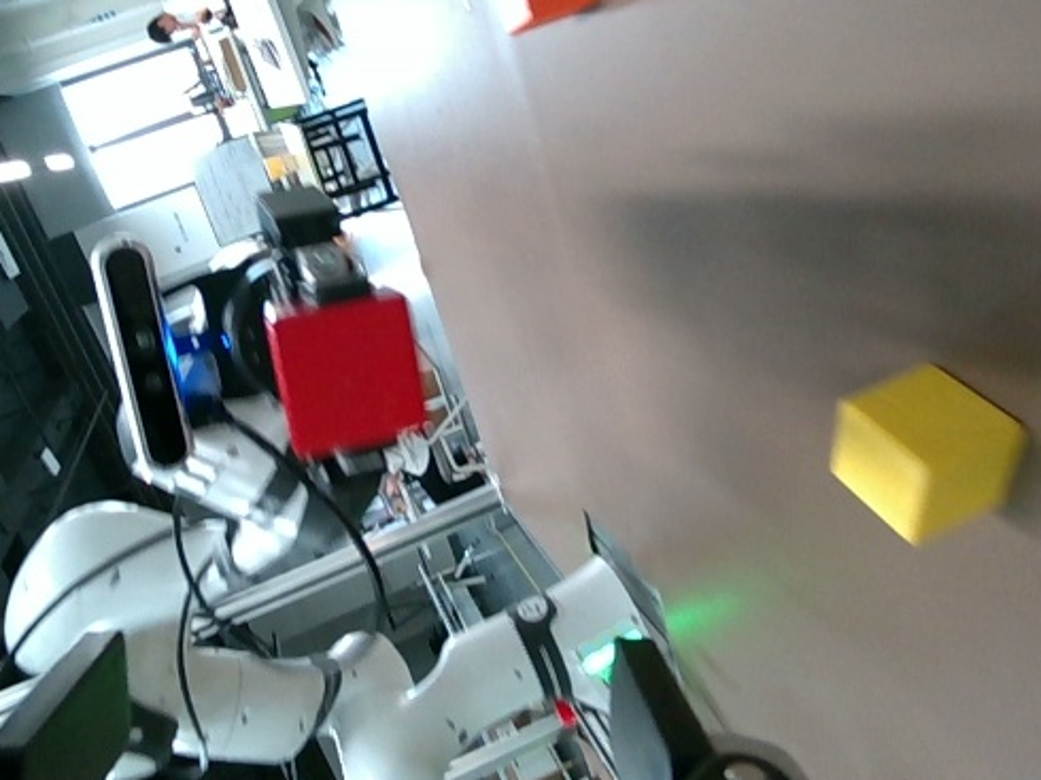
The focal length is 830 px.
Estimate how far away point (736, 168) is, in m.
0.451
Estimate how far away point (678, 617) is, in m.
0.834
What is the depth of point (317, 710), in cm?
79.9
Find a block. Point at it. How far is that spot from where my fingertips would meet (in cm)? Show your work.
Where the fingertips would meet: pixel (378, 655), depth ~ 16.4 cm
Block: pixel (925, 449), depth ~ 32.7 cm
Ahead = object depth - fingertip depth = 32.7 - 16.4 = 16.3 cm
Right of the fingertips ~ 20.8 cm
Down from the fingertips ~ -2.2 cm
Straight-line distance = sqrt(ahead**2 + right**2 + down**2) = sqrt(16.3**2 + 20.8**2 + (-2.2)**2) = 26.5 cm
